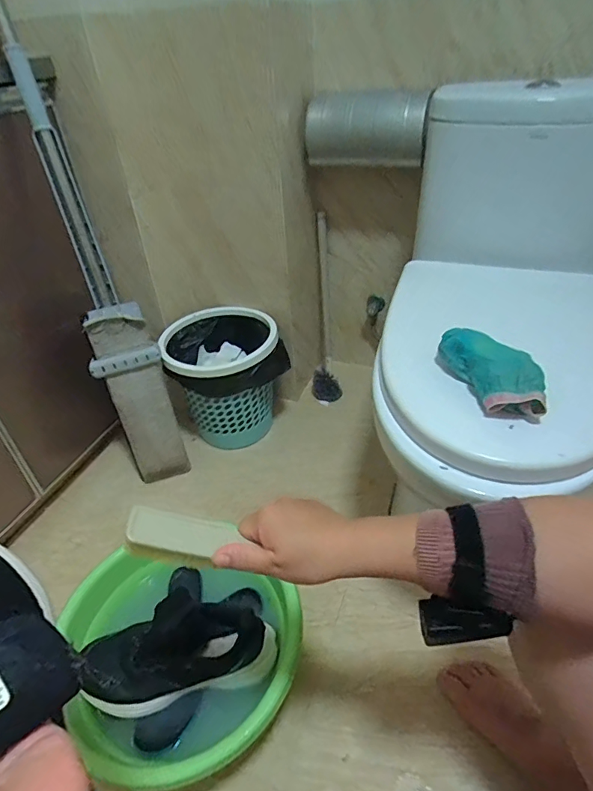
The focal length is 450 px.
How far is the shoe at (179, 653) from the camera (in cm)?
67.8
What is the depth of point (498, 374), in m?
0.553
